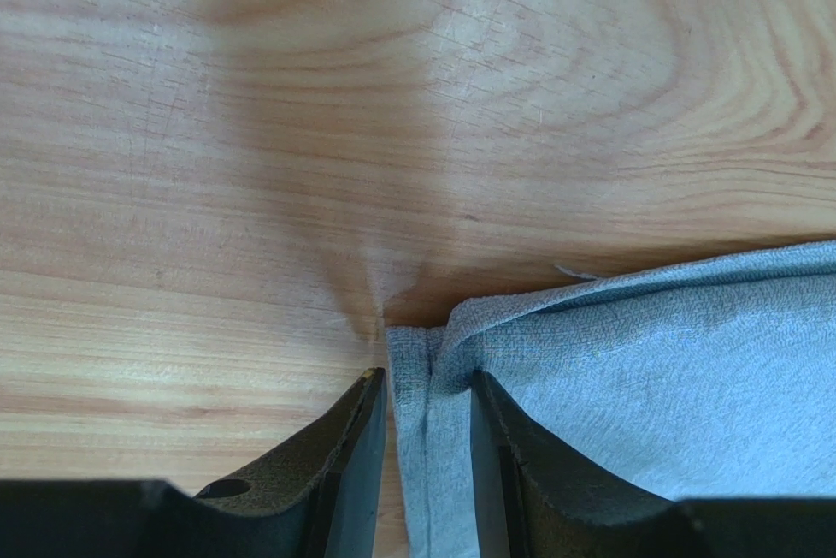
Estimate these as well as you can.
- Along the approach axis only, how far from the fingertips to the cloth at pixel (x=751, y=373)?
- 2.2 cm along the approach axis.
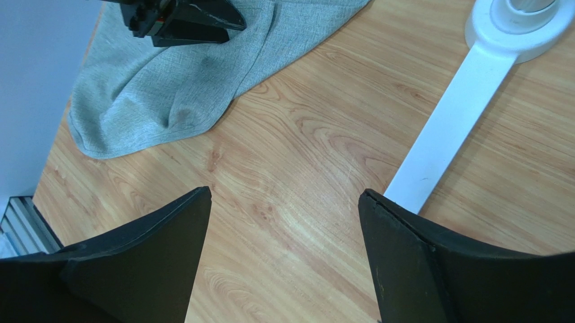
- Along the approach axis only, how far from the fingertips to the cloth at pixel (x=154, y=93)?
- 21.4 cm along the approach axis.
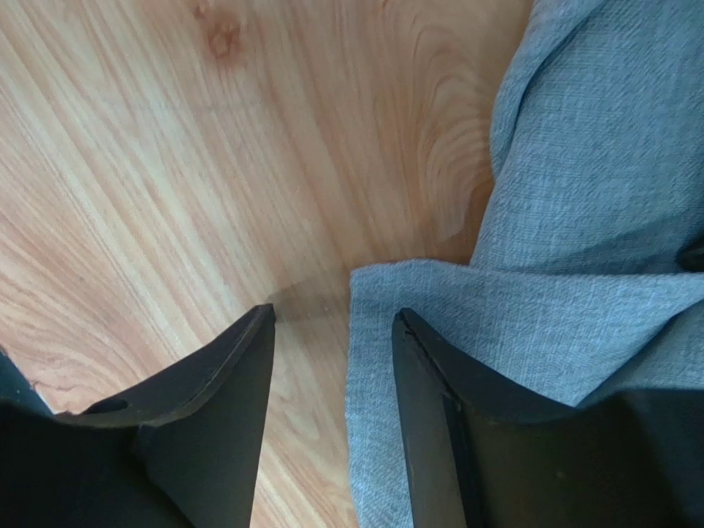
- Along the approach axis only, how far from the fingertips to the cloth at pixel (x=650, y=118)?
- 2.2 cm along the approach axis.
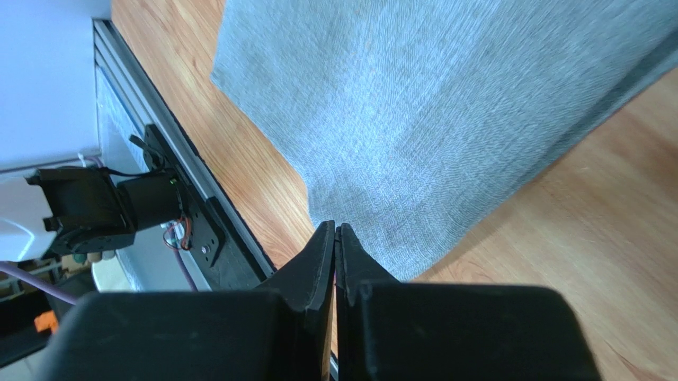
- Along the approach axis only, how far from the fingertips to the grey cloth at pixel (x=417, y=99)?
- 7.0 cm along the approach axis.
